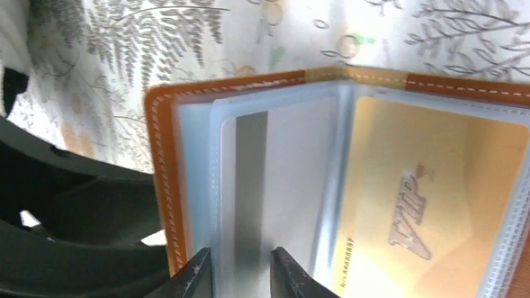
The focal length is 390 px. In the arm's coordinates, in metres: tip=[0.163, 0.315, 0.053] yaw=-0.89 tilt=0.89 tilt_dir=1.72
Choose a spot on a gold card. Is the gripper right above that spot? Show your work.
Gold card: pixel (435, 158)
Spot straight below the gripper: (312, 218)
Error right in the image ~ 0.047 m
Error up in the image ~ 0.040 m
Image right, in the arm's axes = (cos(yaw), sin(yaw)) = (cos(-0.89), sin(-0.89)) = (0.629, -0.777)
Image up, in the arm's axes = (-sin(yaw), cos(yaw)) = (0.777, 0.629)
Move = error right * image right + error up * image up = 0.047 * (0.629, -0.777) + 0.040 * (0.777, 0.629) = (0.061, -0.011) m
New position = tip + move = (0.163, 0.315) + (0.061, -0.011) = (0.224, 0.304) m
Length of the move = sqrt(0.061**2 + (-0.011)**2) = 0.062 m
Lined up (within 0.02 m)? 0.062 >= 0.02, so no
